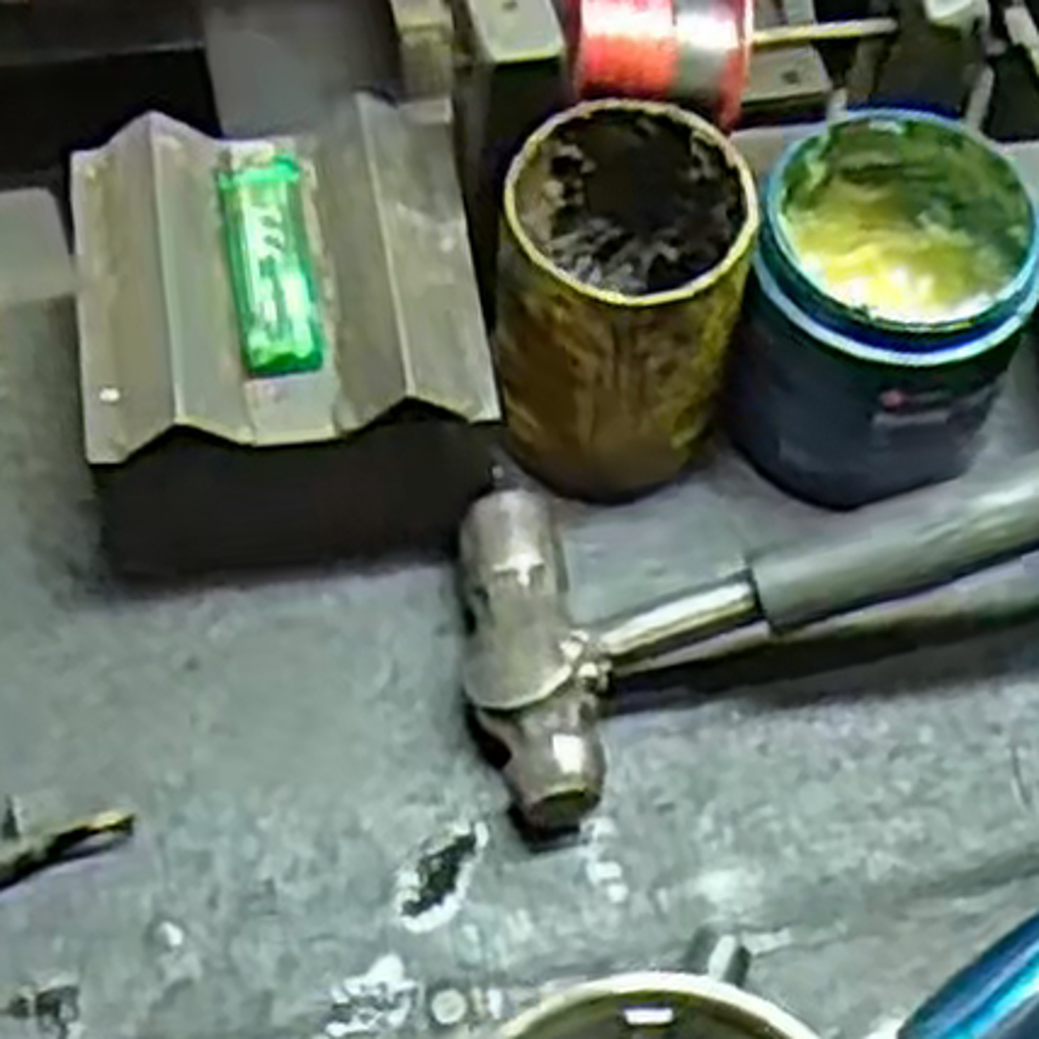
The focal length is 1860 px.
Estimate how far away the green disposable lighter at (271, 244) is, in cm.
56.5
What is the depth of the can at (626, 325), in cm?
58.8
